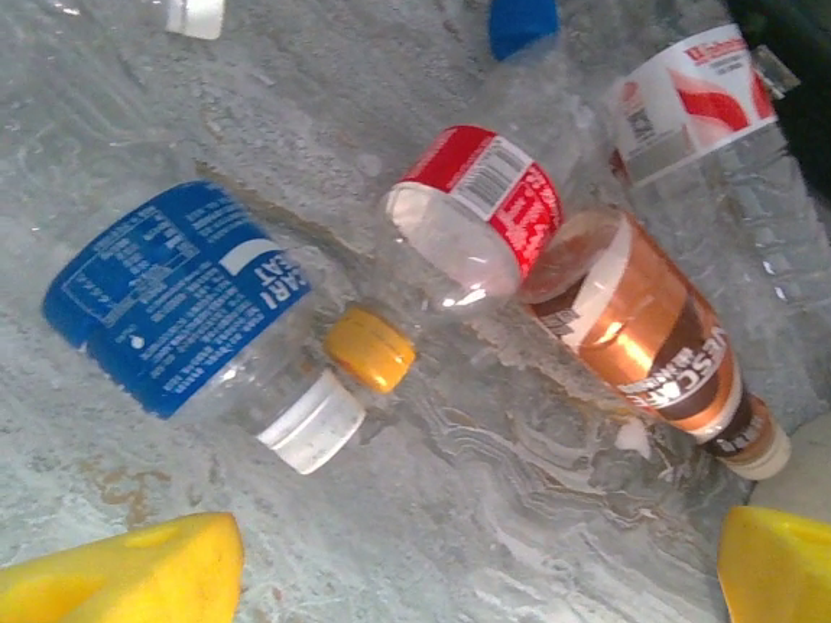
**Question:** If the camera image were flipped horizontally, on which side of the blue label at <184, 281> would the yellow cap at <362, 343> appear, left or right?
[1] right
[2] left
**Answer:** [2] left

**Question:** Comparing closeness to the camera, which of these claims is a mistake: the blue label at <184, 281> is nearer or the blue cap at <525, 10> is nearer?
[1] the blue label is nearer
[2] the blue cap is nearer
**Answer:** [2] the blue cap is nearer

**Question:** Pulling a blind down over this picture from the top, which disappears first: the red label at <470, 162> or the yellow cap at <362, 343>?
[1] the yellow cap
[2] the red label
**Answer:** [2] the red label

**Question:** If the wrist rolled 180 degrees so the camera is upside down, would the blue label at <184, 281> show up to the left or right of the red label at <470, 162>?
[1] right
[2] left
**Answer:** [1] right

